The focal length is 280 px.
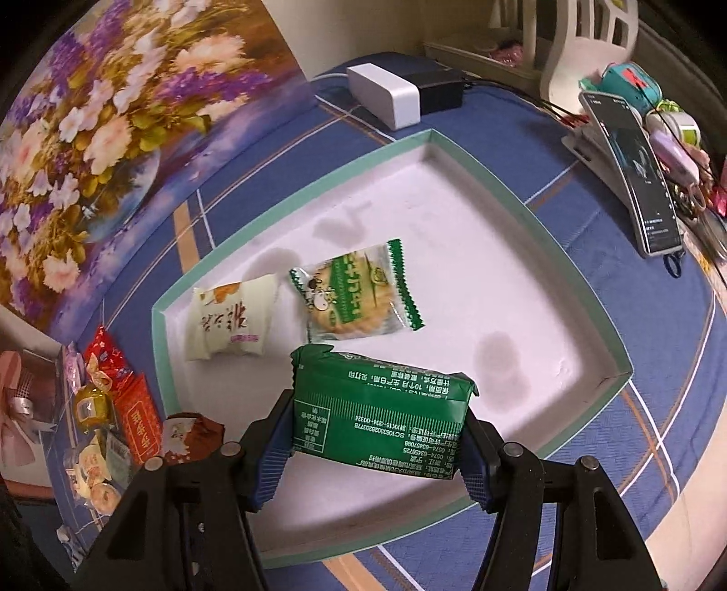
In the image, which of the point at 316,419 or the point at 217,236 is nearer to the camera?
the point at 316,419

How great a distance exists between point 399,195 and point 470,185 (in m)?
0.058

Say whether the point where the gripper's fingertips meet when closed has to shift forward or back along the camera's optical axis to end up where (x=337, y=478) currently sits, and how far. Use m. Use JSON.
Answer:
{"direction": "forward", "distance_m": 0.028}

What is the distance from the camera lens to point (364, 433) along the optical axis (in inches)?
3.73

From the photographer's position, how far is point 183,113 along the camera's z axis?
0.204 m

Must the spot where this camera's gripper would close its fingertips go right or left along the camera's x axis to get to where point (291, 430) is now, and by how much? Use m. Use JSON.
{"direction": "left", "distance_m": 0.030}

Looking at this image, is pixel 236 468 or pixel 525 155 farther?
pixel 525 155

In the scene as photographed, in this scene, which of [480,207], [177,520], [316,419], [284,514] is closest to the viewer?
[177,520]

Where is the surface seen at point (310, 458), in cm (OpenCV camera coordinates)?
(-3.8, 9.1, 16.5)

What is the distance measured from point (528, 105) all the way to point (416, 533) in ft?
1.413

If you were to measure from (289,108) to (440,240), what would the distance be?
275mm

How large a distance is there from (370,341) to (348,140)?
21.1 cm

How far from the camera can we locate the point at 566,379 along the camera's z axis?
0.466 feet

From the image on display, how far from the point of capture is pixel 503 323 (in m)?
0.162

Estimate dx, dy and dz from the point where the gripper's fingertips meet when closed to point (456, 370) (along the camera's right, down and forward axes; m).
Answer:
(0.052, -0.006, 0.032)

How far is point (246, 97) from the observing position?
0.232 m

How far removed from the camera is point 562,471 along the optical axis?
0.206 ft

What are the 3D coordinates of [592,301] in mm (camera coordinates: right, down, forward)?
(136, -11, 129)

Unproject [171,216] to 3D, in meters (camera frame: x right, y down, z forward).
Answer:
(-0.265, -0.140, 0.288)

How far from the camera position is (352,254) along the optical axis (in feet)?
0.563

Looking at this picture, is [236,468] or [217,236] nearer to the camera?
[236,468]

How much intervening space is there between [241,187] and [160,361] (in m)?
0.199

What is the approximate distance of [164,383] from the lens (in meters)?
0.179

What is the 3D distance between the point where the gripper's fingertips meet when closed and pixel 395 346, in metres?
0.052

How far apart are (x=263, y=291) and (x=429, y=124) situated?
22.9 cm

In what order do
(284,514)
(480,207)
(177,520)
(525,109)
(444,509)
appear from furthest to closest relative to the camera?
(525,109) > (480,207) > (284,514) > (444,509) > (177,520)

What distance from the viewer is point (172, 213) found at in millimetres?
289
